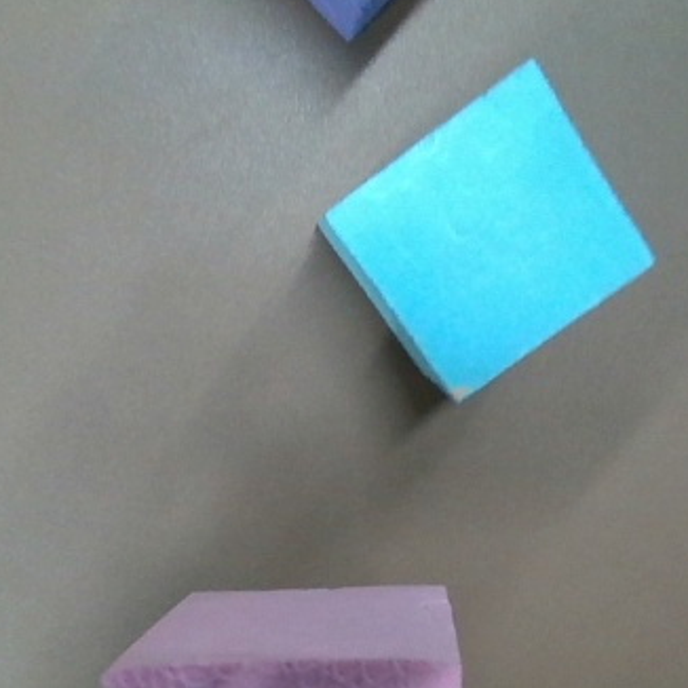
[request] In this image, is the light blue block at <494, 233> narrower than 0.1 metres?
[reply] yep
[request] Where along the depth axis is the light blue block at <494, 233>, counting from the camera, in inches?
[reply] It's 8 inches away.
